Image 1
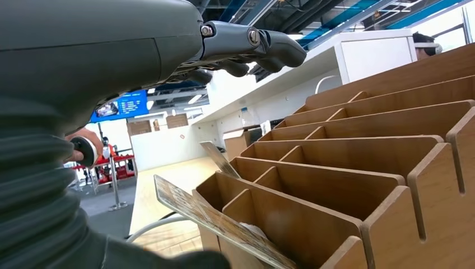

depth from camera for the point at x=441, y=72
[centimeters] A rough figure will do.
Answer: 15cm
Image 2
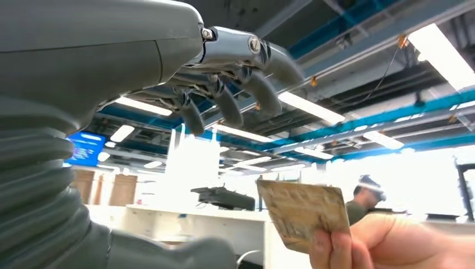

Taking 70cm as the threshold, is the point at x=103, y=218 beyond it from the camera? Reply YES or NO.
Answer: YES
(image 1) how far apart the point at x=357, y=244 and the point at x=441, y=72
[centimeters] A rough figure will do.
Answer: 14cm
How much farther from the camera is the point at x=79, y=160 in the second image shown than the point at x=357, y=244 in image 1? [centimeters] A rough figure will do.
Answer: 411cm
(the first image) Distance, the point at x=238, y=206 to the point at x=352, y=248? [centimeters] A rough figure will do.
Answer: 10cm
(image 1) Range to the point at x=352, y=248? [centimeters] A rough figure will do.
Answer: 7cm
